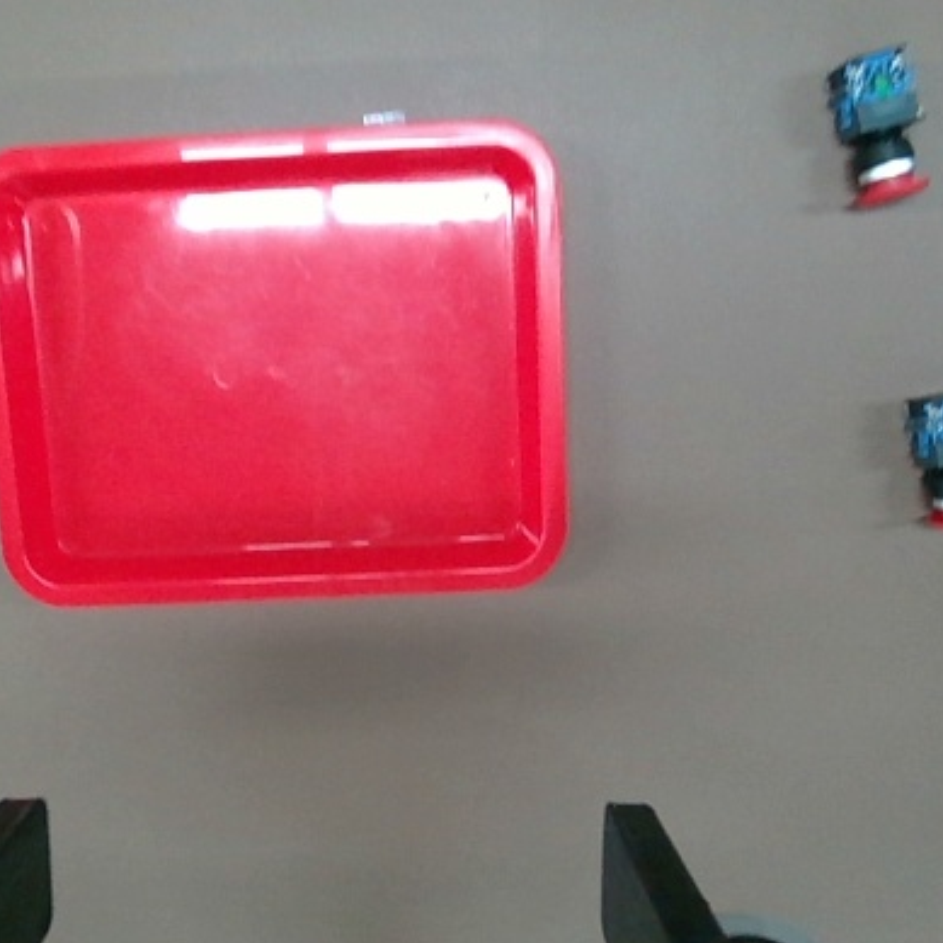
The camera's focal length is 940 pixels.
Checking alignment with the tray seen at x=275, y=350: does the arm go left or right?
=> left
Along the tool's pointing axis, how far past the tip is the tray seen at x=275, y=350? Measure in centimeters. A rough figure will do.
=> 40 centimeters
